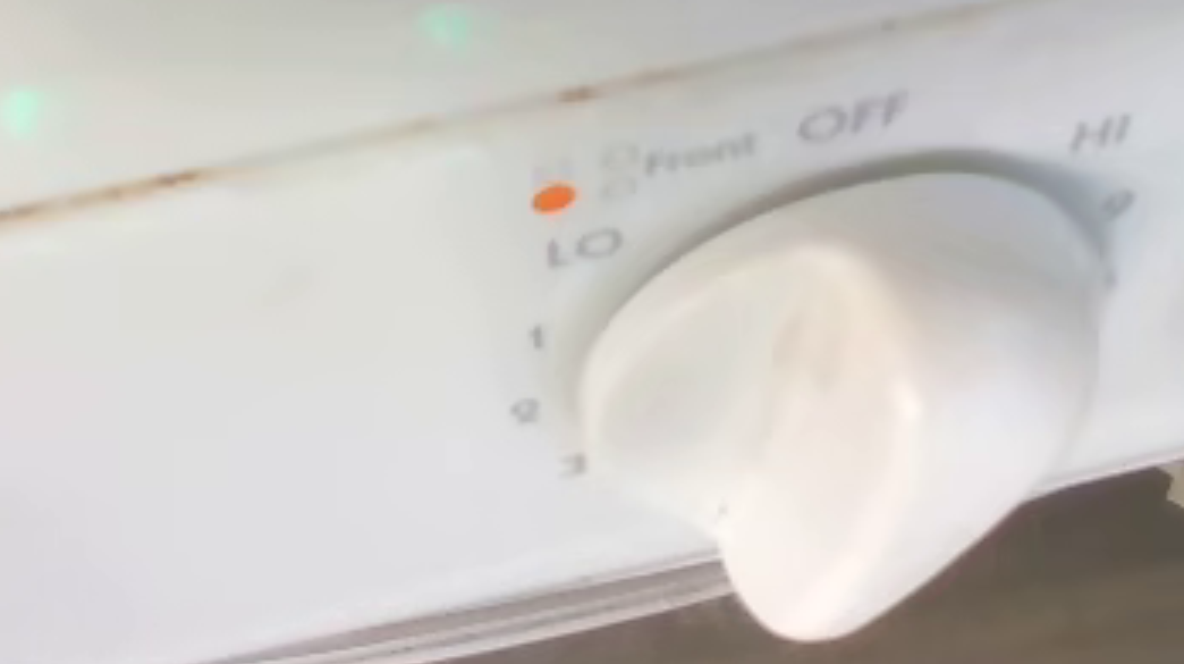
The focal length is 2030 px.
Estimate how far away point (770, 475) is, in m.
0.188
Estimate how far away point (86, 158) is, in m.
0.156
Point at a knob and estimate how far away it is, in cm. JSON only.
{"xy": [855, 372], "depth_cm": 17.2}
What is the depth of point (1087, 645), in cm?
107.2
